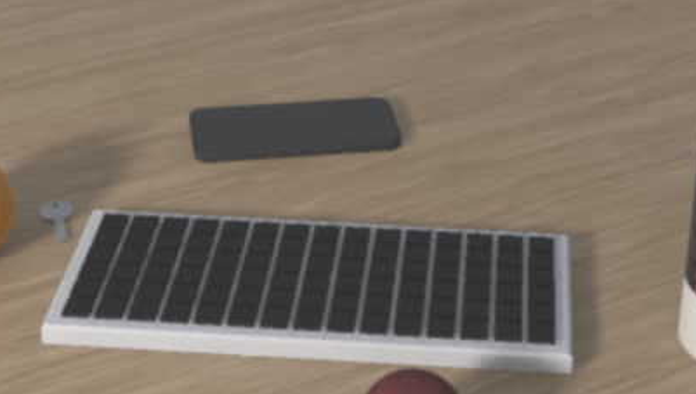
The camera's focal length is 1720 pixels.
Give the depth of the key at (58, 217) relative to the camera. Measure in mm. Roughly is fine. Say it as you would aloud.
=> one thousand one hundred ten millimetres
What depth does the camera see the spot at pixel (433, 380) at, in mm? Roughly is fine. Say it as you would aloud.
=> eight hundred seventy-five millimetres
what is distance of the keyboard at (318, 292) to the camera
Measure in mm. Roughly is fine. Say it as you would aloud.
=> one thousand fifteen millimetres
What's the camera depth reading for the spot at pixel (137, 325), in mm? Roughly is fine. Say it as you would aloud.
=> nine hundred eighty-eight millimetres
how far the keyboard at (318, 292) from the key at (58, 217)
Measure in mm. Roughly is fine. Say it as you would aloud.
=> one hundred ninety-eight millimetres
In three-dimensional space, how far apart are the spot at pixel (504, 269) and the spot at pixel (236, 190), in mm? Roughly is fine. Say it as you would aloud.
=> two hundred eight millimetres
